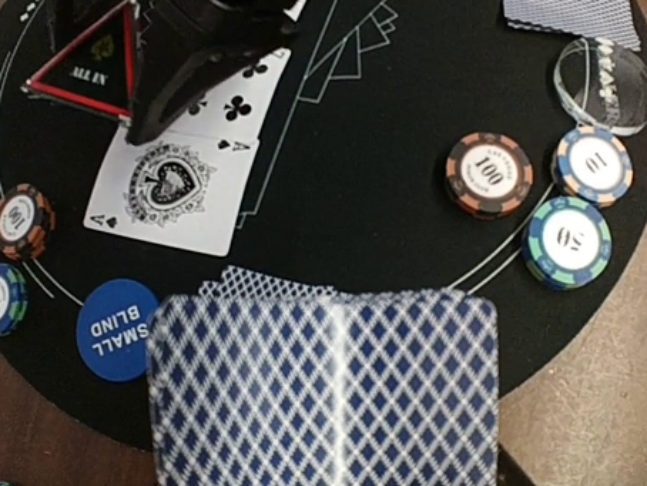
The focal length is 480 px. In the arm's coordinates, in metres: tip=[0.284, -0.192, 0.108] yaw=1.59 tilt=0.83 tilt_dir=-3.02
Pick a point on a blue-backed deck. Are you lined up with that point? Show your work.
Blue-backed deck: at (322, 419)
Going straight down, the gripper lands at: (345, 453)
Gap right in the picture ~ 0.000 m
Gap up in the picture ~ 0.009 m
Picture right, in the arm's axes = (cos(yaw), sin(yaw)) = (cos(1.59), sin(1.59)) = (-0.019, 1.000)
Picture up, in the arm's axes = (-sin(yaw), cos(yaw)) = (-1.000, -0.019)
Move = gap right * picture right + gap up * picture up = 0.000 * (-0.019, 1.000) + 0.009 * (-1.000, -0.019) = (-0.009, 0.000) m
Goal = tip + move = (0.284, -0.192) + (-0.009, 0.000) = (0.275, -0.192) m
Distance to move = sqrt((-0.009)**2 + 0.000**2) = 0.009 m
Lined up (within 0.02 m)? 0.009 < 0.02, so yes
